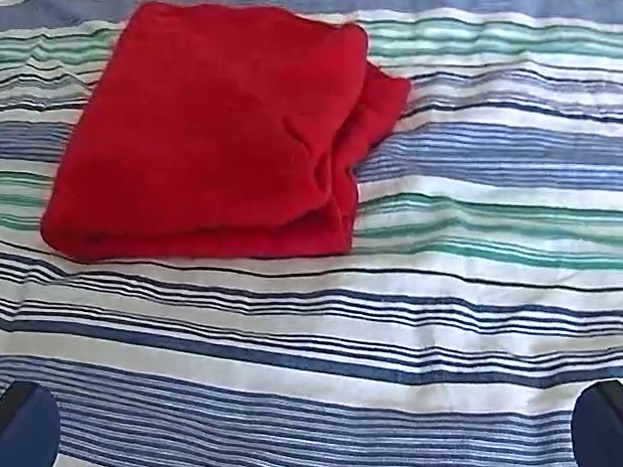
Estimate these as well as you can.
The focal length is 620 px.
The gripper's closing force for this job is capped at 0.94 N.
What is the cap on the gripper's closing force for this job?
0.94 N

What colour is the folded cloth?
The folded cloth is red.

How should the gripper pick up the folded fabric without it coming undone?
Grip through all the layers at a folded edge and lift slowly, keeping it level so that it stays folded.

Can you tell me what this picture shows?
A folded red cloth lies on a slightly wrinkled fabric with white, blue, green and dark stripes, with the dark tips of a gripper at the lower corners.

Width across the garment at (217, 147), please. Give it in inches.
7.7 inches

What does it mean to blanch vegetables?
Boil them briefly, then cool them in ice water.

